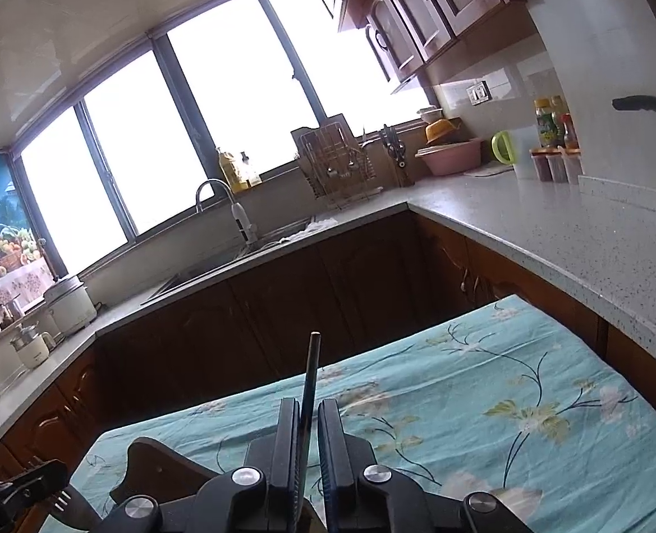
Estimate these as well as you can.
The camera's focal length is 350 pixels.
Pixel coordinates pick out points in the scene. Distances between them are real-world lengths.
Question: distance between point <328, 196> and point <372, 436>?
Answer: 132 cm

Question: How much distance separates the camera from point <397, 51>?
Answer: 126 cm

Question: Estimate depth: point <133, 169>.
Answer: 180 cm

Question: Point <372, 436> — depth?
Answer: 32 cm

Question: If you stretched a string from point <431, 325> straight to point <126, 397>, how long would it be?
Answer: 139 cm

